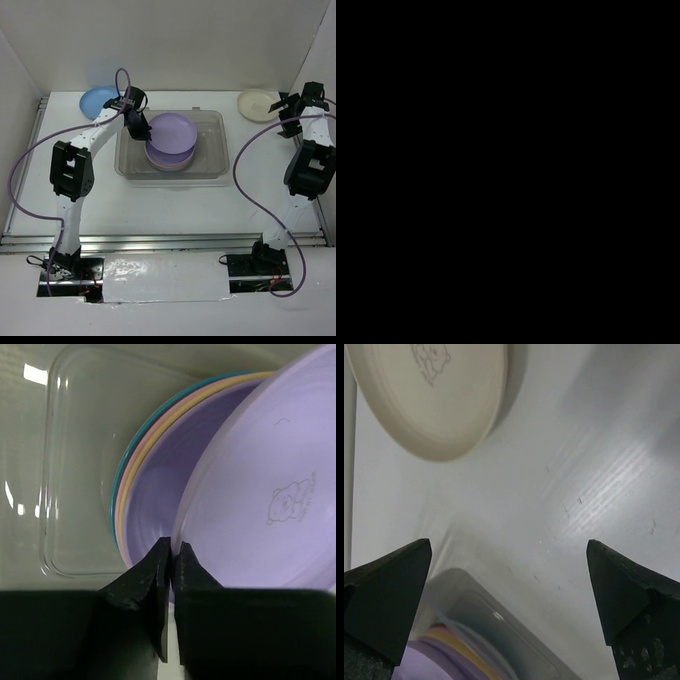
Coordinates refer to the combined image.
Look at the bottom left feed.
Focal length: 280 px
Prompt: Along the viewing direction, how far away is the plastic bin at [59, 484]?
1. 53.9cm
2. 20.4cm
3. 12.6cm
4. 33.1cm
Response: 2

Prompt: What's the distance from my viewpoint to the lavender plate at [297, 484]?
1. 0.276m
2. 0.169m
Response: 2

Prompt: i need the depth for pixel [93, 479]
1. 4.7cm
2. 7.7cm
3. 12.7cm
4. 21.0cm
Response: 4

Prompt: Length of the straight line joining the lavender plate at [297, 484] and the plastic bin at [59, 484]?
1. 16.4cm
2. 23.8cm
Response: 1

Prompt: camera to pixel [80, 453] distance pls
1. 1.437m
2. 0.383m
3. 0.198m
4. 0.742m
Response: 3

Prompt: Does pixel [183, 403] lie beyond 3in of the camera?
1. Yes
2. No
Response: 1

